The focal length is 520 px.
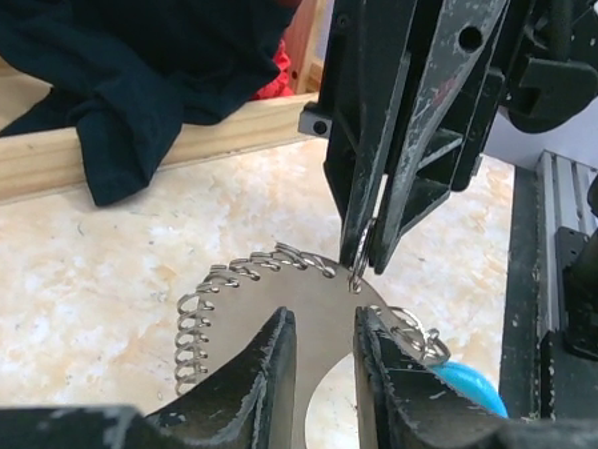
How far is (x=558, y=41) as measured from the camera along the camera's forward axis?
263mm

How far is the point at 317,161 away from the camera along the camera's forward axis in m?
0.602

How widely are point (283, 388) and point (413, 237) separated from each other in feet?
1.449

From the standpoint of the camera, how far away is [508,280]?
0.519 metres

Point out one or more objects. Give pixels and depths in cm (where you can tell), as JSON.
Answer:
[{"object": "light blue round tag", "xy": [469, 384]}, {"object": "plate", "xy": [288, 295], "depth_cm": 17.3}]

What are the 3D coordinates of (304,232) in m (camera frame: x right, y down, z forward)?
(0.005, 0.008, 0.494)

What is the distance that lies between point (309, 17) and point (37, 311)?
1.571ft

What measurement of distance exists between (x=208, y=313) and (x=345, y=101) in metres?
0.096

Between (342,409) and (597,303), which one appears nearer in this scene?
(342,409)

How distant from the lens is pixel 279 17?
46.4cm

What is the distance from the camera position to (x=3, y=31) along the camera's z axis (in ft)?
1.559

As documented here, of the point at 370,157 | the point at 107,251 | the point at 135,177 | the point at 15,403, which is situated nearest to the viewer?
the point at 370,157

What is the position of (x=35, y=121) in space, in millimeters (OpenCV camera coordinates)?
(-256, -99, 521)

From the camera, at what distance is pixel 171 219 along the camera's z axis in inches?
18.56

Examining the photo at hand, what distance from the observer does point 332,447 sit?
0.325 metres

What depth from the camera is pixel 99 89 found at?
1.475 feet

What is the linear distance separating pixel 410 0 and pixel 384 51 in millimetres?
18

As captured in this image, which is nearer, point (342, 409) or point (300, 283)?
point (300, 283)
